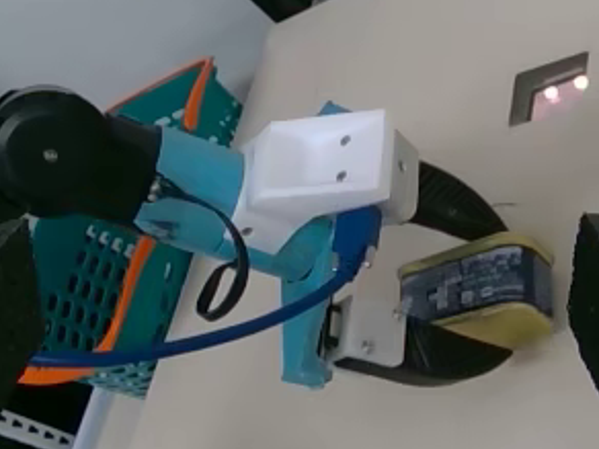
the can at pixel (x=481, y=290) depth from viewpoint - 47.3 centimeters
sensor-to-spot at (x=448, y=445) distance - 50.2 centimeters
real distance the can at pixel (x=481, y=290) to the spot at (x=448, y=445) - 10.6 centimeters
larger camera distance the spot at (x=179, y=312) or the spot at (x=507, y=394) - the spot at (x=179, y=312)
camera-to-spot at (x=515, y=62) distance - 63.3 centimeters
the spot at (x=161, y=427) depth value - 72.7 centimeters
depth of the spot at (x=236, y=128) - 91.0 centimeters
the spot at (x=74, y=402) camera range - 142.5 centimeters
